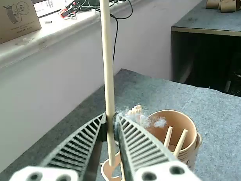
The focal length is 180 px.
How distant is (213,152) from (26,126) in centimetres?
46.8

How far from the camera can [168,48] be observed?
1116mm

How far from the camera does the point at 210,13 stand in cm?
119.3

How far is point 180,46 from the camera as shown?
4.222 ft

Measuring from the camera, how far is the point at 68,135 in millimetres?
509

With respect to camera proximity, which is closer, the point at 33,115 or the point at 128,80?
the point at 33,115

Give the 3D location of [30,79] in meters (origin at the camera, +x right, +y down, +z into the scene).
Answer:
(-0.229, -0.028, 0.448)

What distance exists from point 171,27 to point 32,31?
0.857m

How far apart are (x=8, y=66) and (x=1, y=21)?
0.095m

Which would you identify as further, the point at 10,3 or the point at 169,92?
the point at 169,92

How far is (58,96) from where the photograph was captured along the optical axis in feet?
1.749

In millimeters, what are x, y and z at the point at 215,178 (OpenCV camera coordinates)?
(193, 178, 361)

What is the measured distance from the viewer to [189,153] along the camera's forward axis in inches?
9.38

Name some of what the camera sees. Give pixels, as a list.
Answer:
- single chopstick (107,66)

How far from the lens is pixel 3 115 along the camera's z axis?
1.370ft

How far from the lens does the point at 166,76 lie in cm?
119.5

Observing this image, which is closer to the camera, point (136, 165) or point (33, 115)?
point (136, 165)

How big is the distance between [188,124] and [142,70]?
68.2cm
